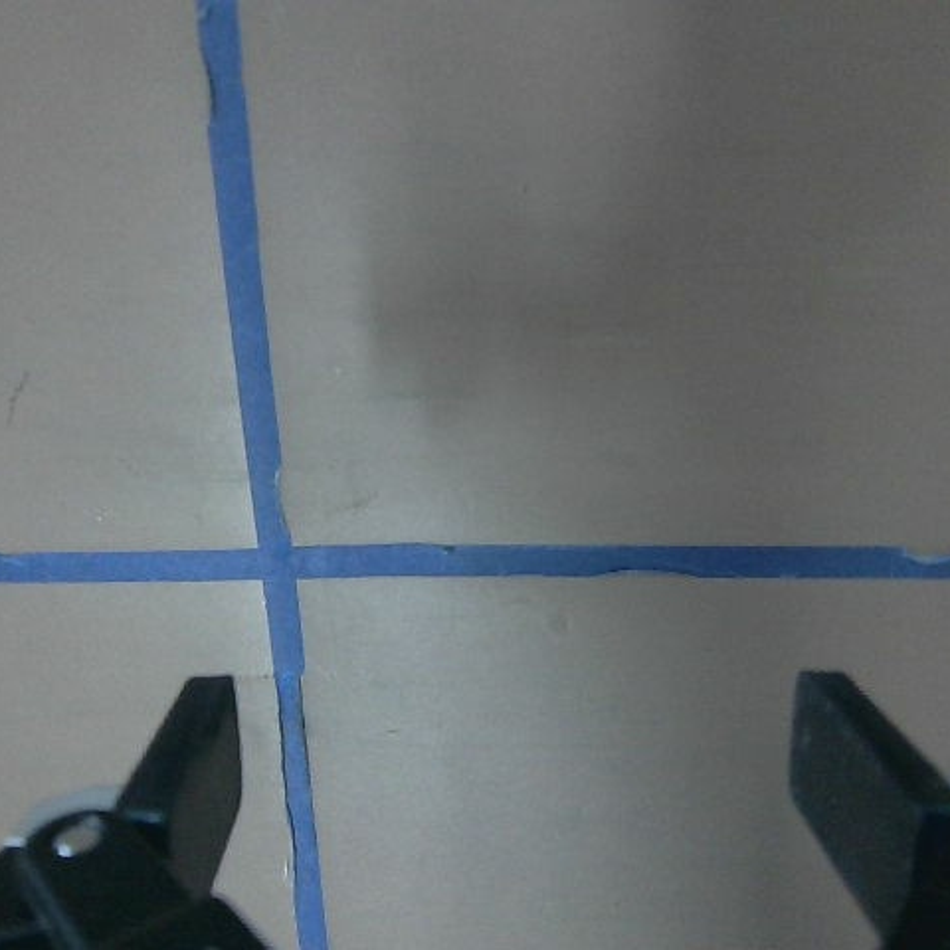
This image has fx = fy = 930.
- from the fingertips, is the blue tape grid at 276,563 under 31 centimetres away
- yep
